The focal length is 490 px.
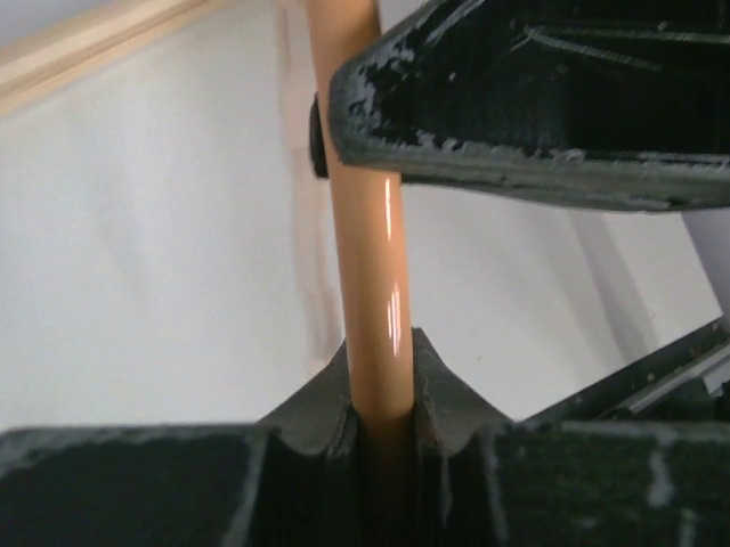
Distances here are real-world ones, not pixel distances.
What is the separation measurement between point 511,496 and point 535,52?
67mm

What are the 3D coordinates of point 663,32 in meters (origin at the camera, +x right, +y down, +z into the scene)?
(0.048, -0.039, 0.075)

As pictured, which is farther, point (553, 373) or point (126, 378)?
point (553, 373)

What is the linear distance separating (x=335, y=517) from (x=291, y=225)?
0.352 m

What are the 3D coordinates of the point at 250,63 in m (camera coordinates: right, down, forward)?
(-0.099, -0.183, 0.431)

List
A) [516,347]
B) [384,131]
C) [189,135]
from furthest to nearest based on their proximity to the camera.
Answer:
[516,347]
[189,135]
[384,131]

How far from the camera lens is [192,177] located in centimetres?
37.5

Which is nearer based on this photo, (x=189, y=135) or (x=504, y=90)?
(x=504, y=90)

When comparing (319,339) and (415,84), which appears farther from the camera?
(319,339)

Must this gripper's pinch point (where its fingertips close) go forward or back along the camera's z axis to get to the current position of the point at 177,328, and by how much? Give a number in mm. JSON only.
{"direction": "forward", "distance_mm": 188}

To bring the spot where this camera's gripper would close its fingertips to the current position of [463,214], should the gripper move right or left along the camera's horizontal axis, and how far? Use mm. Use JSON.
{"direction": "right", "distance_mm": 95}

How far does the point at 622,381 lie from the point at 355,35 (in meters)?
0.595

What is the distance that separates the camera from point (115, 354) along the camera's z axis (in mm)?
315

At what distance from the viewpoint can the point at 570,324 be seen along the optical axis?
1.763 feet

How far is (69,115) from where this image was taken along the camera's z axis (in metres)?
0.345

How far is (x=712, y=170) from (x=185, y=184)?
355 millimetres

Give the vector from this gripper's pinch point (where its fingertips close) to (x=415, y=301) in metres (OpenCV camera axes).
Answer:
(0.039, 0.007, 0.291)

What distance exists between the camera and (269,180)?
1.332 feet

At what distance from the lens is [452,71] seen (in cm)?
7.2

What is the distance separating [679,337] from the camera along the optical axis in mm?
643

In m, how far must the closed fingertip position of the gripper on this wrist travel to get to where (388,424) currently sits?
0.063

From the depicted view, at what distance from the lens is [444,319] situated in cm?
45.1

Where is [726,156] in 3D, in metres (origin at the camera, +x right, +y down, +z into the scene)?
(0.057, -0.018, 0.073)

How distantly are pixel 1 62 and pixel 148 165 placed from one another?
0.105 meters

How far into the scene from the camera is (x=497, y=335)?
1.565 feet

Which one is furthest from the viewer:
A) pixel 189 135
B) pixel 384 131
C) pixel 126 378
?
pixel 189 135

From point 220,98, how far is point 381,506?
0.386m
